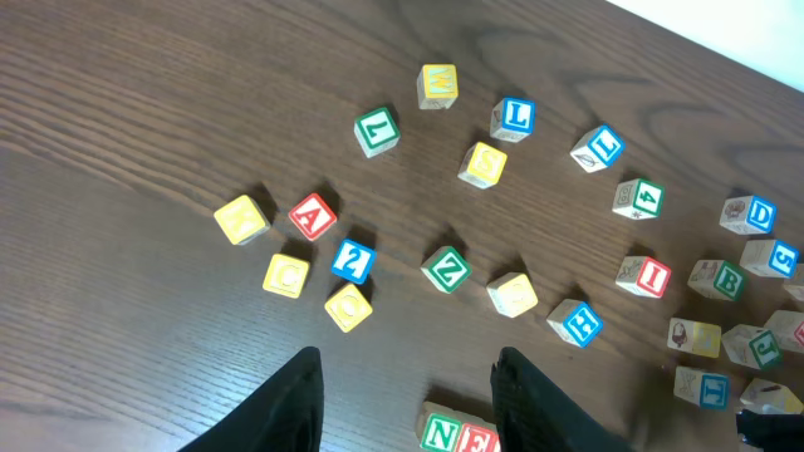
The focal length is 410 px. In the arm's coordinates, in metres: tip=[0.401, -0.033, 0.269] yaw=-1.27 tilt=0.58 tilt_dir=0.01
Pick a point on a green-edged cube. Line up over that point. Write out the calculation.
Green-edged cube: pixel (374, 126)
Spot straight below the gripper: (347, 295)
Gap right in the picture ≈ 0.019 m
Gap up in the picture ≈ 0.144 m
Picture right, in the arm's axes = (cos(yaw), sin(yaw)) = (cos(-1.27), sin(-1.27)) = (0.296, -0.955)
Picture up, in the arm's axes = (-sin(yaw), cos(yaw)) = (0.955, 0.296)
Move = gap right × picture right + gap up × picture up = 0.019 × (0.296, -0.955) + 0.144 × (0.955, 0.296) = (0.143, 0.024) m
New position = tip + move = (0.401, -0.033) + (0.143, 0.024) = (0.544, -0.009) m
Length of the move = √(0.143² + 0.024²) = 0.145 m
Lined up already (within 0.02 m)? 0.145 ≥ 0.02, so no
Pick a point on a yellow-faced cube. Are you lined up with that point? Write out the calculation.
Yellow-faced cube: pixel (241, 220)
Spot straight below the gripper: (347, 295)
Gap right in the picture ≈ -0.085 m
Gap up in the picture ≈ 0.060 m
Picture right, in the arm's axes = (cos(yaw), sin(yaw)) = (cos(-1.27), sin(-1.27)) = (0.296, -0.955)
Picture up, in the arm's axes = (-sin(yaw), cos(yaw)) = (0.955, 0.296)
Move = gap right × picture right + gap up × picture up = -0.085 × (0.296, -0.955) + 0.060 × (0.955, 0.296) = (0.032, 0.099) m
New position = tip + move = (0.401, -0.033) + (0.032, 0.099) = (0.433, 0.066) m
Length of the move = √(0.032² + 0.099²) = 0.104 m
Lined up (within 0.02 m)? 0.104 ≥ 0.02, so no
